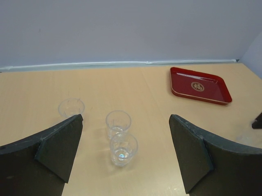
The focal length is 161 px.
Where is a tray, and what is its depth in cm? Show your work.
Location: (200, 86)
Edge pixels: (171, 80), (228, 91)
Size in the image = sqrt((228 - 171)^2 + (91 - 80)^2) = 58 px
Physical size ≈ 23.2 cm
Depth = focal length * physical size / size in the image = 161 * 23.2 / 58 = 64.4 cm
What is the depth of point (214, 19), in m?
0.653
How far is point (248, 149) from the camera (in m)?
0.066
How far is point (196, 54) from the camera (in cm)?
77.8
